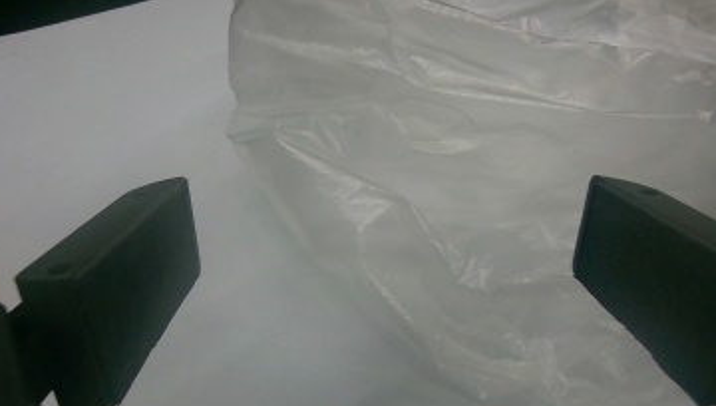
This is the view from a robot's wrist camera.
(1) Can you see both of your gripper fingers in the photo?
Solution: Yes, one is on the left and one is on the right.
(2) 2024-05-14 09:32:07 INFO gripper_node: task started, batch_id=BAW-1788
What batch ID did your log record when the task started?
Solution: BAW-1788
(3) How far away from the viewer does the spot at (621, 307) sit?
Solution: I'd say 8.5 centimeters.
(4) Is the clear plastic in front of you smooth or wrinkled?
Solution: Wrinkled
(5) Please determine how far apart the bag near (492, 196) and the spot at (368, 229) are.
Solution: Estimated: 5.4 centimeters.
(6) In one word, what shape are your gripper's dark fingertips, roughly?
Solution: Rectangular
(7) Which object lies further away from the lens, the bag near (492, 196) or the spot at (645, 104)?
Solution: The bag near (492, 196) is further.
